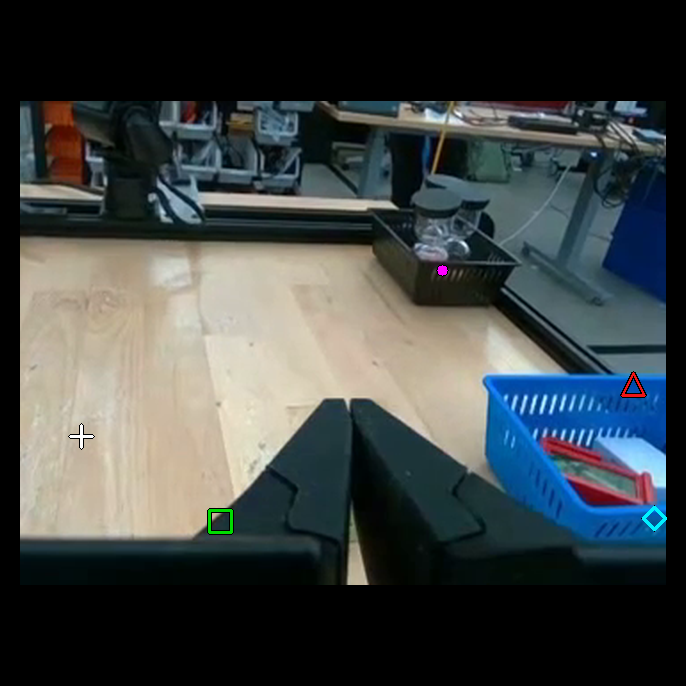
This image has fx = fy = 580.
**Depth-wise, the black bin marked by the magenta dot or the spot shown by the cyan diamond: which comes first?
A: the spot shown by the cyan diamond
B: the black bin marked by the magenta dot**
A: the spot shown by the cyan diamond

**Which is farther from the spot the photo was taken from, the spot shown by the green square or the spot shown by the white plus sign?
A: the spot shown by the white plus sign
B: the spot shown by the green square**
A: the spot shown by the white plus sign

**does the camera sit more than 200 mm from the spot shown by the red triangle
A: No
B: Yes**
B: Yes

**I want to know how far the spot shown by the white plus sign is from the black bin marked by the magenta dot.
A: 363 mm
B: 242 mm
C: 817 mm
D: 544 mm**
A: 363 mm

